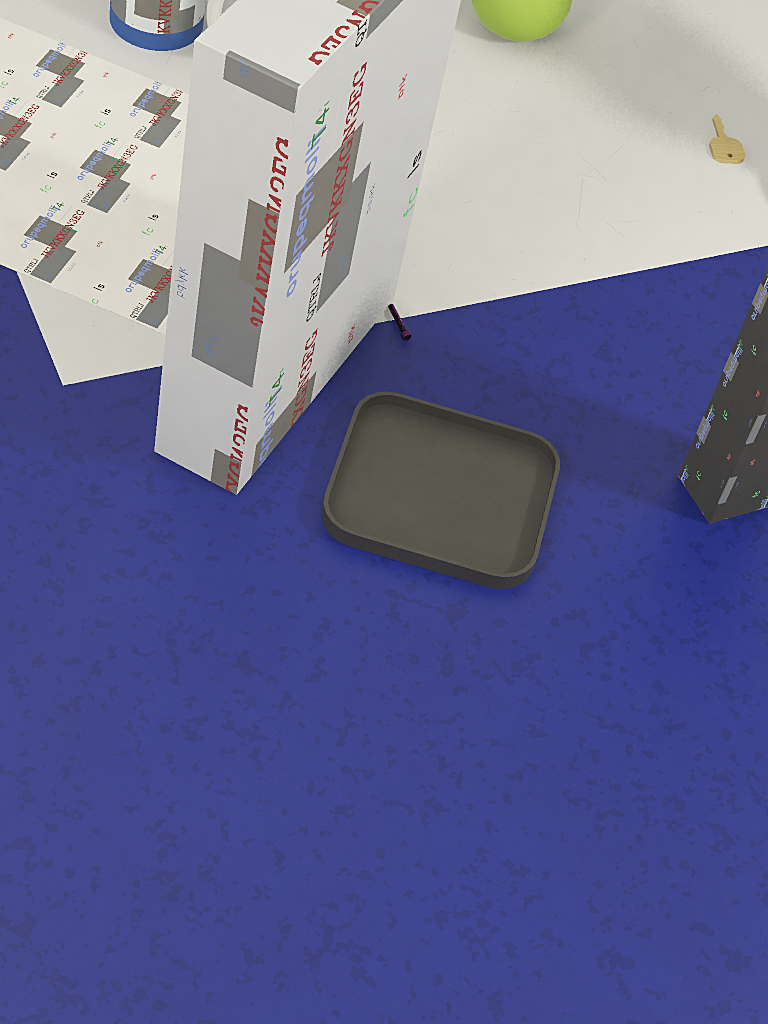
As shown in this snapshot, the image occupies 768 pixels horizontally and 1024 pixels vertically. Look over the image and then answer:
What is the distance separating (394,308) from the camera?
124.9 cm

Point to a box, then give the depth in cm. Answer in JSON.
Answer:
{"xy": [290, 212], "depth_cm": 98.2}

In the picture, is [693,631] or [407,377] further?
[407,377]

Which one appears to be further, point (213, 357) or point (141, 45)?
point (141, 45)

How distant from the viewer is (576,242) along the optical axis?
1321 millimetres

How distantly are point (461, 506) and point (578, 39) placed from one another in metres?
0.470

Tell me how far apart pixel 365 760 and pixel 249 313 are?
0.803ft

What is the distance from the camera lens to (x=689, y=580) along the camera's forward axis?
3.789 feet

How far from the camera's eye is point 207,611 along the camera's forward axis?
1.088 meters

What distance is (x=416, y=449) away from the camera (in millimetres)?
1181

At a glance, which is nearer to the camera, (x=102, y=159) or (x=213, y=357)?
(x=213, y=357)

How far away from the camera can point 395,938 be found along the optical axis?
983mm

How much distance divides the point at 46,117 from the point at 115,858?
1.827 ft

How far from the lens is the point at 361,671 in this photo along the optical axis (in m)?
1.079

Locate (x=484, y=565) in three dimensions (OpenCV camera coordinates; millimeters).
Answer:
(58, 31, 1134)

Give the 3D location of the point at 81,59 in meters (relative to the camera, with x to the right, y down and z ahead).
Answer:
(-0.210, -0.314, 1.358)

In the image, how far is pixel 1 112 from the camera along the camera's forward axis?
1312mm

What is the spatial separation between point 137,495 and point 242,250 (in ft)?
0.637

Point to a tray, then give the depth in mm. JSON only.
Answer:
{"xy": [442, 490], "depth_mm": 1164}
